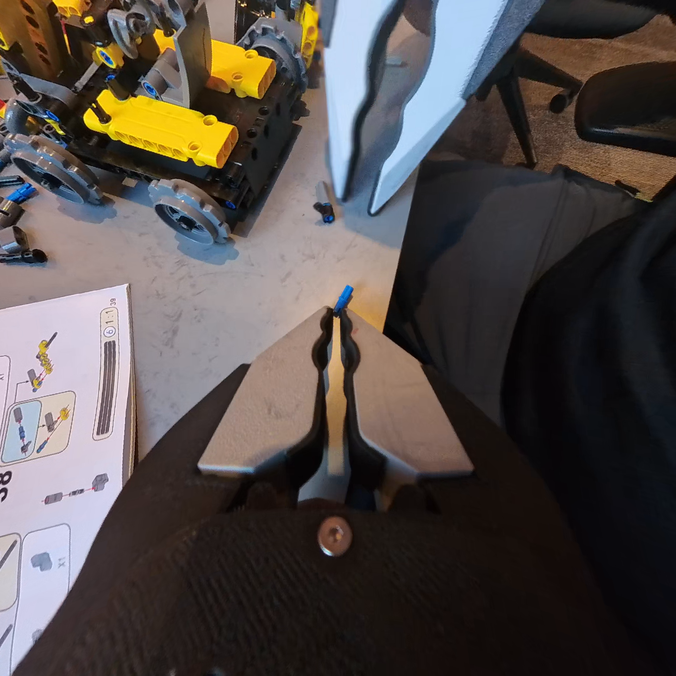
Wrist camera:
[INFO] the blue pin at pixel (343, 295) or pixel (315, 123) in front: The blue pin at pixel (343, 295).
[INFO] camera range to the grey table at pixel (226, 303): 6 inches.
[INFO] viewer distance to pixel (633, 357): 6 inches.
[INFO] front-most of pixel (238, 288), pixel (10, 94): Pixel (238, 288).
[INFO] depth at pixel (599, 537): 7 inches.
